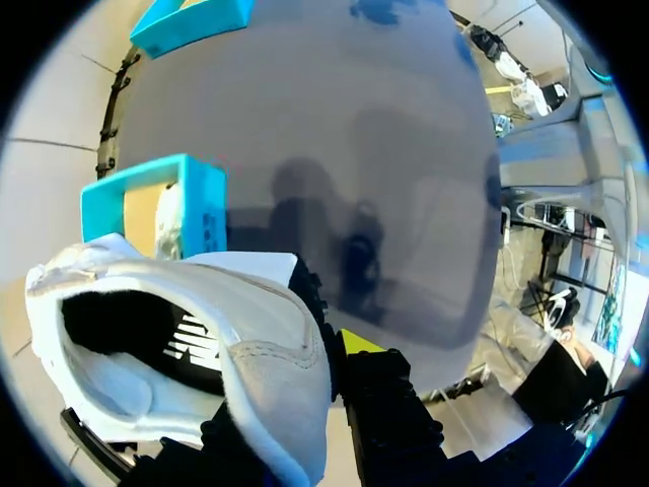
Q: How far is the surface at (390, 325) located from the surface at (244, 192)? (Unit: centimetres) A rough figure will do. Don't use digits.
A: Forty centimetres
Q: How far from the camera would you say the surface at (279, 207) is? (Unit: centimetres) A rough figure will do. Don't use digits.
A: Thirty-seven centimetres
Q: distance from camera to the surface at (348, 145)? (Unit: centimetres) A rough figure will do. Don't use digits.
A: Thirty-six centimetres
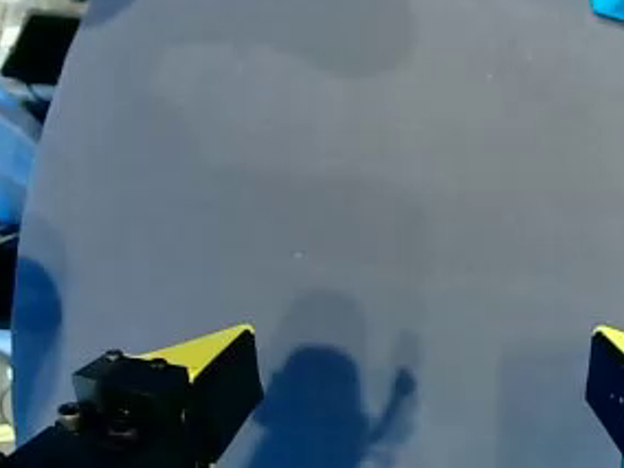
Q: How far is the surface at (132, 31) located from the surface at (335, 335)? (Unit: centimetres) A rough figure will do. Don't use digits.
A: Forty centimetres
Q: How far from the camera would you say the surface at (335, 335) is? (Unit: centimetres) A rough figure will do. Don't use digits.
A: Forty-one centimetres
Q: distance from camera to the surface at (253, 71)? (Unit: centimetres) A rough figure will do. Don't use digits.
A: Forty-six centimetres
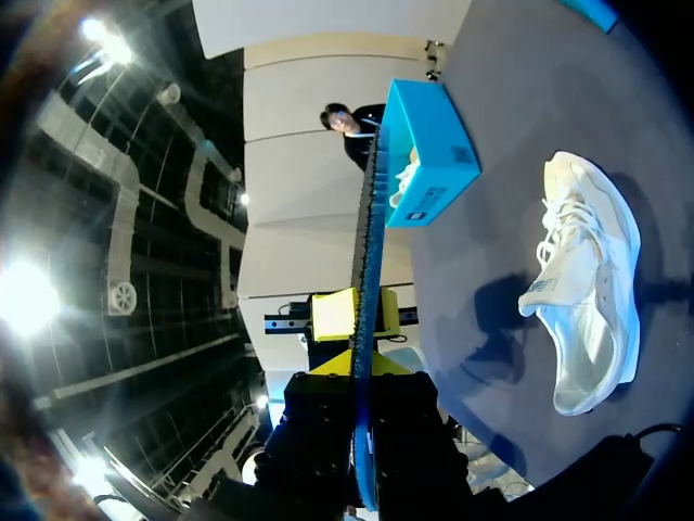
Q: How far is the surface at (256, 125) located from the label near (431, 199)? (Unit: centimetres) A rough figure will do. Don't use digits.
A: One hundred ninety-nine centimetres
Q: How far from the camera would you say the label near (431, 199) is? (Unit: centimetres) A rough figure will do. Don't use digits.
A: Fifty-three centimetres
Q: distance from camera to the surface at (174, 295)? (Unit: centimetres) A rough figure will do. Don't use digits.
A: Three hundred forty-three centimetres
